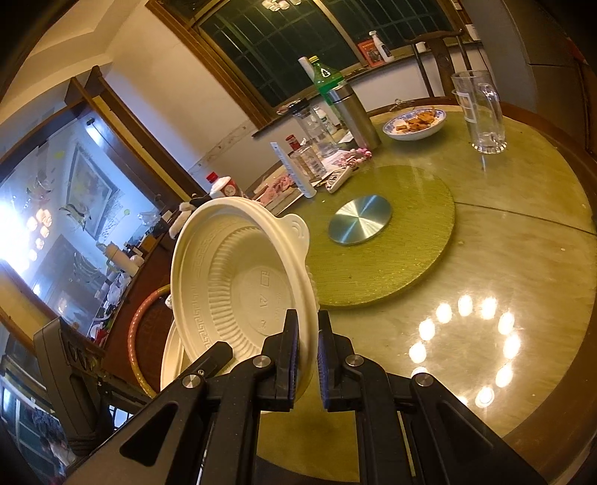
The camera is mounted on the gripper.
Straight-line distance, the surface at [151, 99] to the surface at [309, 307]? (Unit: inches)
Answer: It's about 90.2 inches.
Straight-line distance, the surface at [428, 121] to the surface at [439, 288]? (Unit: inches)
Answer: It's about 18.2 inches.
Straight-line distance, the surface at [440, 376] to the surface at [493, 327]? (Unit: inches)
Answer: It's about 3.2 inches.
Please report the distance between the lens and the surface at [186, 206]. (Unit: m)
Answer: It's roughly 0.766 meters from the lens.
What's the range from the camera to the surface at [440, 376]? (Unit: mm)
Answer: Close to 190 millimeters.
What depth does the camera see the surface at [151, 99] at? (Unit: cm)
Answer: About 131.5 centimeters from the camera.
